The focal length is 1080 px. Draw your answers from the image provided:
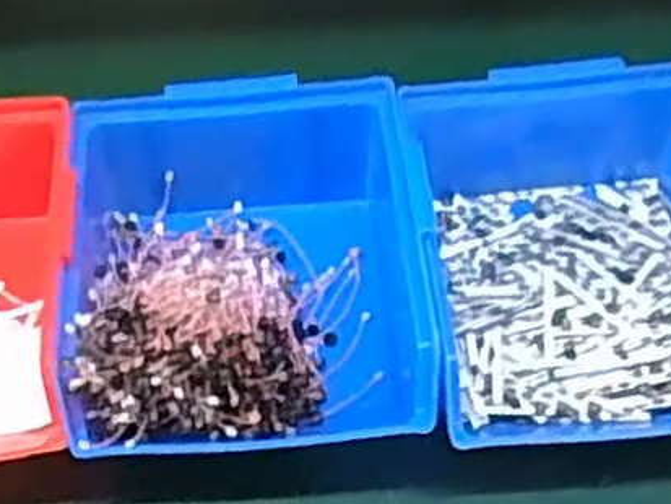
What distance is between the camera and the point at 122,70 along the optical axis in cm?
128.1

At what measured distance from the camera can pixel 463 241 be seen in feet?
1.439

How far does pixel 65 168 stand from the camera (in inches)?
15.11

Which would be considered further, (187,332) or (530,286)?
(530,286)

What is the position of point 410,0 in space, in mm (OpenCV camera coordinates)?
(82, -280, 1262)

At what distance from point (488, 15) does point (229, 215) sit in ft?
2.817

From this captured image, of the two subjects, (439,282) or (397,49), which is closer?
(439,282)

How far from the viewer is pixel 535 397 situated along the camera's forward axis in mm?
386

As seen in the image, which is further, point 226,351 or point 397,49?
point 397,49

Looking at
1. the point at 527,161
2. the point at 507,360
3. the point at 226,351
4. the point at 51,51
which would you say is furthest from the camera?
the point at 51,51

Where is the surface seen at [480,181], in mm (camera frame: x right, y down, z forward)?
(60, -29, 463)

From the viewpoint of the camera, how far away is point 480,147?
460 mm

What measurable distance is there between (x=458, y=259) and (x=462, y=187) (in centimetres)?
4.4

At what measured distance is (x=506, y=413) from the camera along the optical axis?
38.2 cm

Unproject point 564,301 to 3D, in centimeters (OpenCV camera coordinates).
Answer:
(8.4, 1.9, 40.8)

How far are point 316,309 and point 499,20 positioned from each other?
88.6 cm

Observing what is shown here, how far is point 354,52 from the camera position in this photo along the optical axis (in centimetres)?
129.1

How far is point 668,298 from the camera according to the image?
40.7cm

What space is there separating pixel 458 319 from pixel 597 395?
0.055 m

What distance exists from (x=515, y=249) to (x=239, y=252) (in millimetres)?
108

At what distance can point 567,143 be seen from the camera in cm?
46.3

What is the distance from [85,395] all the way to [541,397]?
159 mm

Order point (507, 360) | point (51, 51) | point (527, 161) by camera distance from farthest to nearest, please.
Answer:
point (51, 51) → point (527, 161) → point (507, 360)
